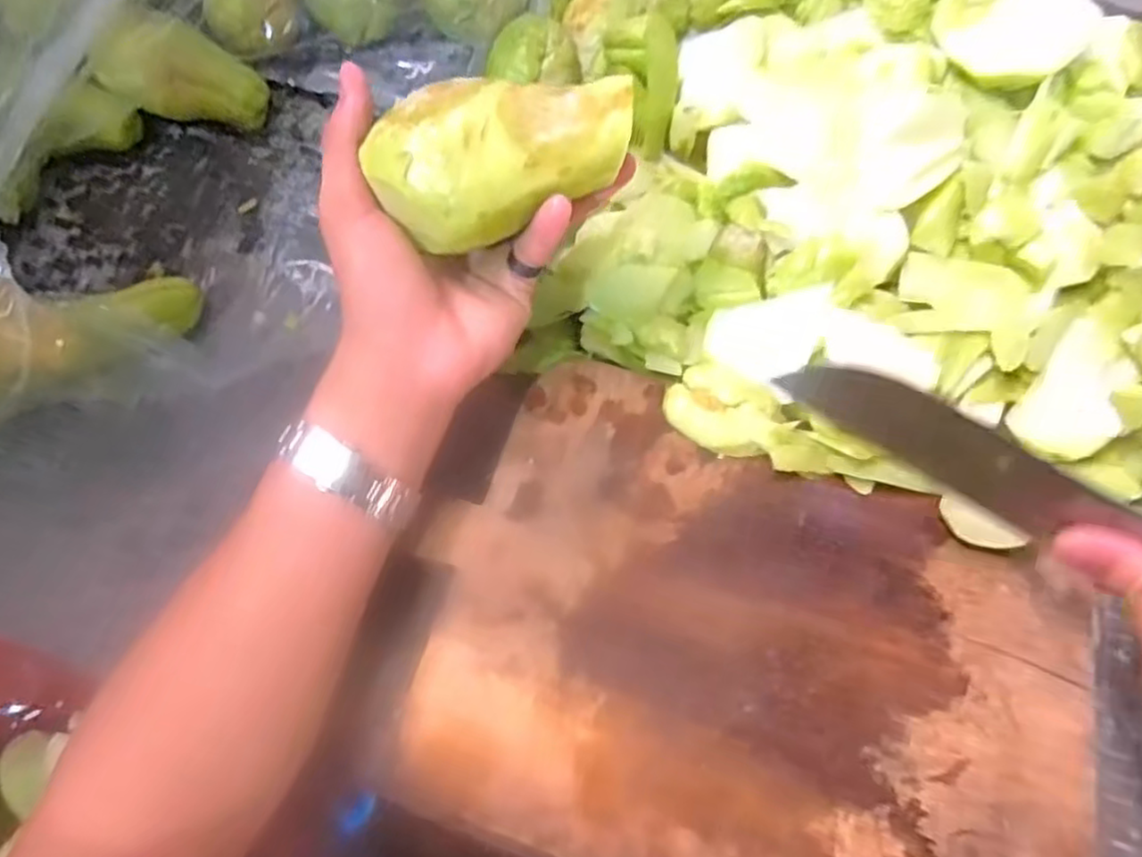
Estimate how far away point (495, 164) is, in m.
0.272
